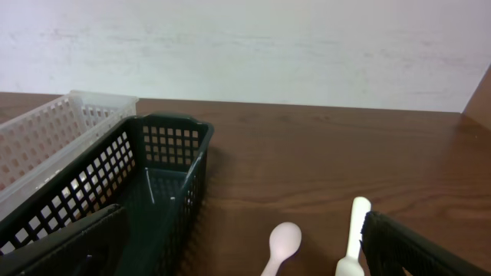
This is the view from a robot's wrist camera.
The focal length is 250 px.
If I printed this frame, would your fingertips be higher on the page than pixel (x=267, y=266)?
Yes.
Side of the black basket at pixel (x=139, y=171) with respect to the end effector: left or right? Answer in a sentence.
For alignment with the black basket at pixel (x=139, y=171), the direction of travel is left.
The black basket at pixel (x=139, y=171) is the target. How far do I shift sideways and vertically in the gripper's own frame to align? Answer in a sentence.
The in-plane displacement from the gripper axis to the black basket at pixel (x=139, y=171) amounts to 15.6 centimeters to the left and 12.8 centimeters down.
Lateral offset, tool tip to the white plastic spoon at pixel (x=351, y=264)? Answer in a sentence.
The sideways correction needed to align the end effector with the white plastic spoon at pixel (x=351, y=264) is 11.1 centimeters to the right.
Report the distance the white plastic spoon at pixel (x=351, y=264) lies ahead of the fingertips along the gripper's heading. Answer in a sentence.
The axial distance from the jaws to the white plastic spoon at pixel (x=351, y=264) is 10.6 centimeters.
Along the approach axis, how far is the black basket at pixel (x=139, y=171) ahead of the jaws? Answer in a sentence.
The approach depth from the fingertips to the black basket at pixel (x=139, y=171) is about 24.0 centimeters.
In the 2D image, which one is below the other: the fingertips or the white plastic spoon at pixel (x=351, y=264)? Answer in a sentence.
In the 2D image, the white plastic spoon at pixel (x=351, y=264) is below the fingertips.
